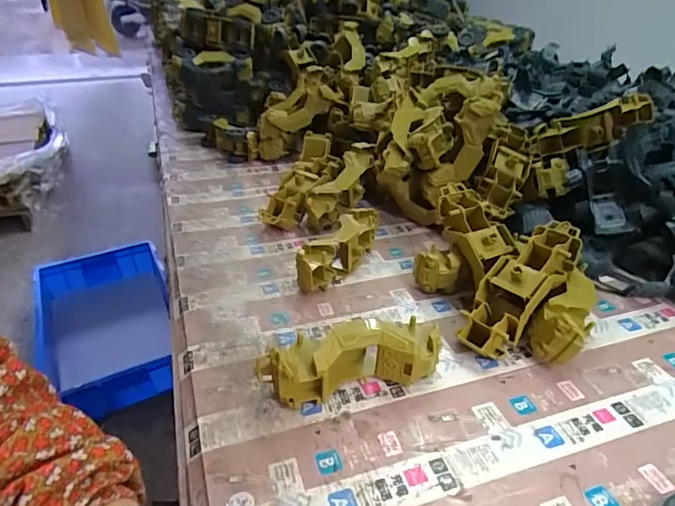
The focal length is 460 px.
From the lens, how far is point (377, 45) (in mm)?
1143

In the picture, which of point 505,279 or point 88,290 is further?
point 88,290

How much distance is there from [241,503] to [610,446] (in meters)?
0.31

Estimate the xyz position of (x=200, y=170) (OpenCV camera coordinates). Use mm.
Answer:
(-278, -168, 936)

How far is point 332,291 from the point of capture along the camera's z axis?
592 mm

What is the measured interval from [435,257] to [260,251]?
25.5 centimetres

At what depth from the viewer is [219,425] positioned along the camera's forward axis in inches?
16.21

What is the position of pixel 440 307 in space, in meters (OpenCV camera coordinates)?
(0.125, 0.067, 0.564)

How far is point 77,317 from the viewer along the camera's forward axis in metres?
1.66

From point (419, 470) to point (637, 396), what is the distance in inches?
9.20

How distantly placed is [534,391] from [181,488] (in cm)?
33.1

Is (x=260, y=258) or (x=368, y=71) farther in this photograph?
(x=368, y=71)

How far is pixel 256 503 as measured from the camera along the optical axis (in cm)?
35.4

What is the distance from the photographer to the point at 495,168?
2.246 ft

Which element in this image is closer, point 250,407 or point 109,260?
point 250,407

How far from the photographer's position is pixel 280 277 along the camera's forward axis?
609 mm

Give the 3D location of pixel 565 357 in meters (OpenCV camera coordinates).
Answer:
(0.225, 0.103, 0.455)

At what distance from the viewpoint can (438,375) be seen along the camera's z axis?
1.523ft

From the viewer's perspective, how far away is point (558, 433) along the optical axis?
408 millimetres

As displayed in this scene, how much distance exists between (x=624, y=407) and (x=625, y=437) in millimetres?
33

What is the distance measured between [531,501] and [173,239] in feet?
1.83

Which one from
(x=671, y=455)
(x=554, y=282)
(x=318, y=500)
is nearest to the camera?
(x=318, y=500)

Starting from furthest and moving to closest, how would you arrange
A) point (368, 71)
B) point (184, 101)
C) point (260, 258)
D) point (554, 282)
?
point (184, 101) > point (368, 71) > point (260, 258) > point (554, 282)
